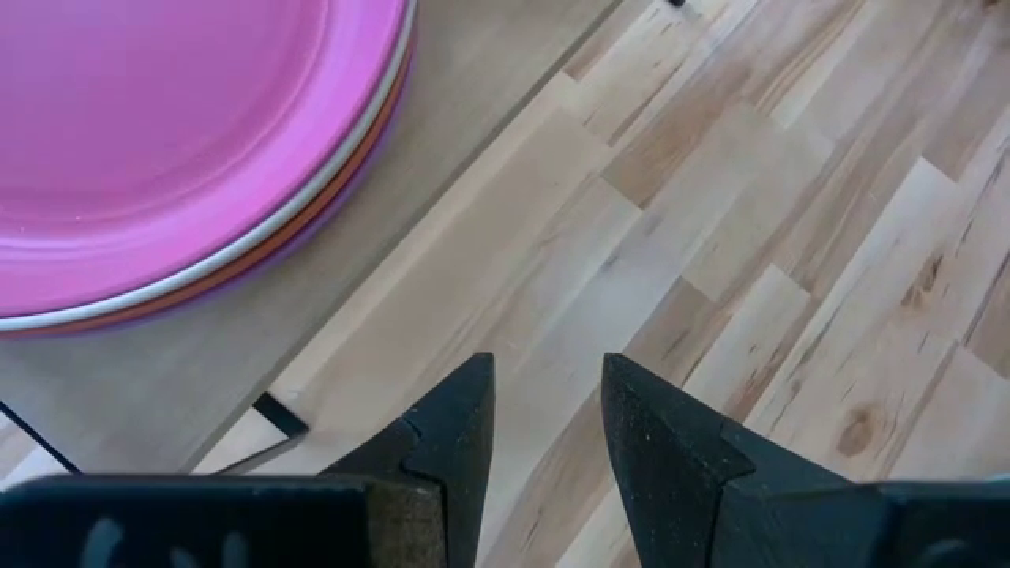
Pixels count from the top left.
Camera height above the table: 31.5 cm
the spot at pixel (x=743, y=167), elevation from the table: 0.0 cm
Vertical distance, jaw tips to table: 20.5 cm
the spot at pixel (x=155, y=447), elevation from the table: 14.7 cm
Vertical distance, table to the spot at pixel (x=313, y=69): 17.5 cm
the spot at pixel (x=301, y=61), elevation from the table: 17.5 cm
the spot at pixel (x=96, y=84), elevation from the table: 17.6 cm
